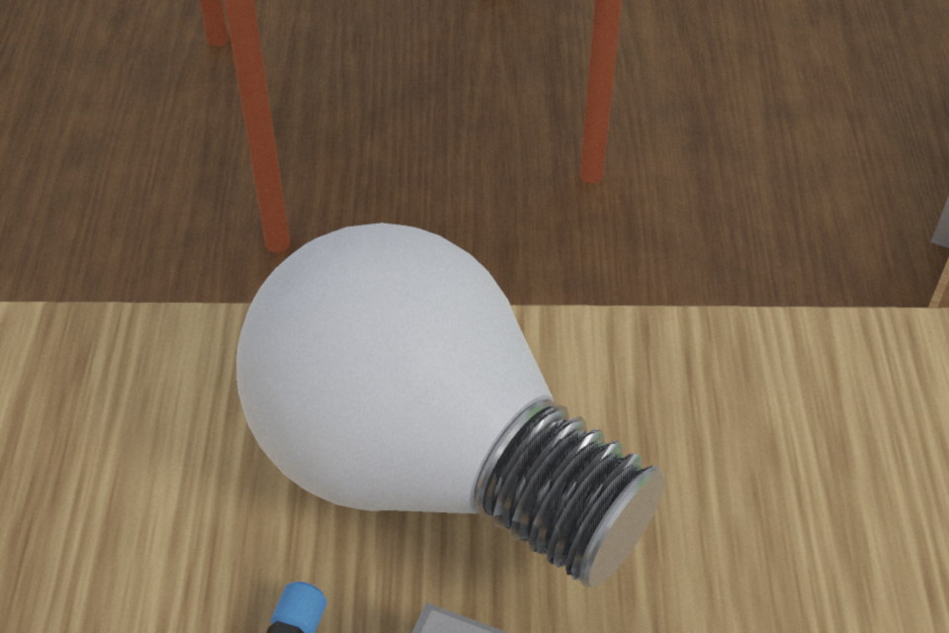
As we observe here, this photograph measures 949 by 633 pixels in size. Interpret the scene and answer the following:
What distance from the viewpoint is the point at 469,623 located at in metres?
0.246

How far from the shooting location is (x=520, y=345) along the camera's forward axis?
254 mm

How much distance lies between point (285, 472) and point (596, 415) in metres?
0.073

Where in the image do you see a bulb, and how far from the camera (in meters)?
[429, 400], 0.240 meters

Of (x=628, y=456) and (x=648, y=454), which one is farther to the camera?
(x=648, y=454)

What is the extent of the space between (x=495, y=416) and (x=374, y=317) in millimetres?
28

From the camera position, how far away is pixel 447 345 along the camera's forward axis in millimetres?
242

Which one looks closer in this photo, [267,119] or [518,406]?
[518,406]

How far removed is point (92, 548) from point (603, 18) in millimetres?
1219

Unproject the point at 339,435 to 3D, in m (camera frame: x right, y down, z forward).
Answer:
(-0.024, 0.021, 0.241)

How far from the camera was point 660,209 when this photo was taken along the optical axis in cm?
157.4

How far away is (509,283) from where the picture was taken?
4.922ft

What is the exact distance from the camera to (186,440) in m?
0.289

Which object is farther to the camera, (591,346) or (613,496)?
(591,346)

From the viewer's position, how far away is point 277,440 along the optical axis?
9.80 inches

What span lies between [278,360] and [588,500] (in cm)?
6.1

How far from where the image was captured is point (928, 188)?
1598 mm

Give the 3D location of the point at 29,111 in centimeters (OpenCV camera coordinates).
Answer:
(-55.3, -25.5, 167.9)
